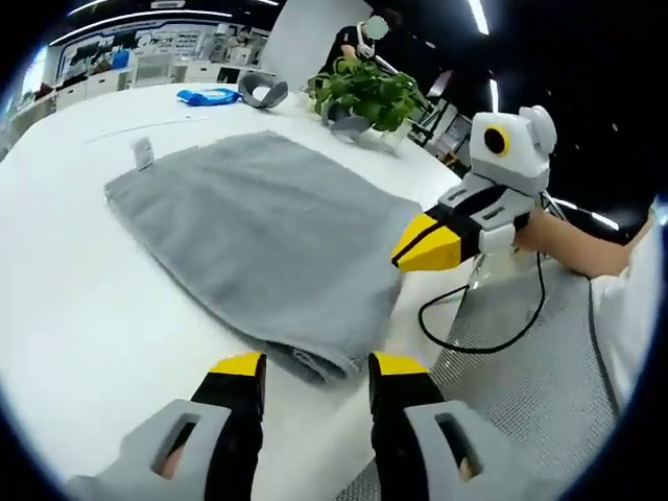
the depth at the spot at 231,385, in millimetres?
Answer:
approximately 65 mm
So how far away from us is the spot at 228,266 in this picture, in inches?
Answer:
approximately 6.5 in
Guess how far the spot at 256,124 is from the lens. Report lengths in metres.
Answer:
approximately 0.419 m
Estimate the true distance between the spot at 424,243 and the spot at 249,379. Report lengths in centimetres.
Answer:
approximately 13.7 cm
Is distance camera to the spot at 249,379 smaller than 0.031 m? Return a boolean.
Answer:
false
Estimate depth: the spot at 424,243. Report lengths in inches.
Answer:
approximately 5.8 in
